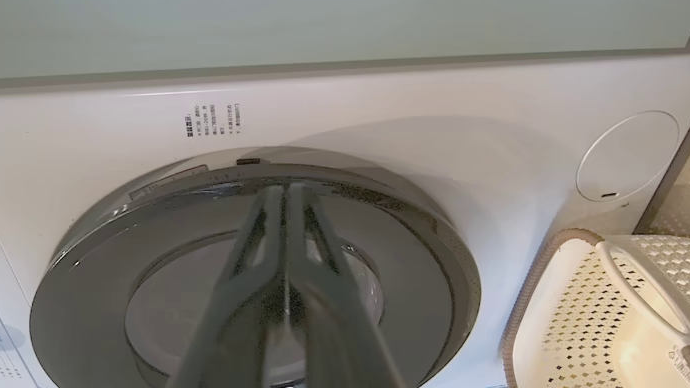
measured distance the spot at 191,74 to the washing machine near 453,110 (cm): 22
the spot at 516,115 vs the spot at 191,74 farther: spot at 516,115
the spot at 462,294 distance from lens (cm): 54
nearer to lens (the spot at 598,287 / the spot at 586,106): spot at 586,106
